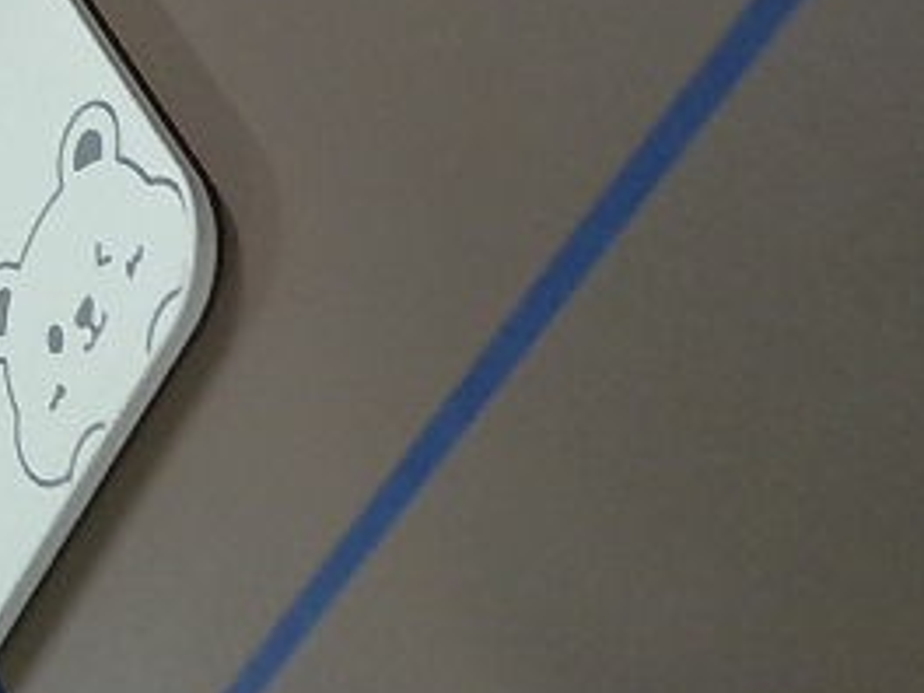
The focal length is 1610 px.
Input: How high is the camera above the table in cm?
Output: The camera is at 27.9 cm.
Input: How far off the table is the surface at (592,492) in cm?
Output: It's 0.0 cm up.
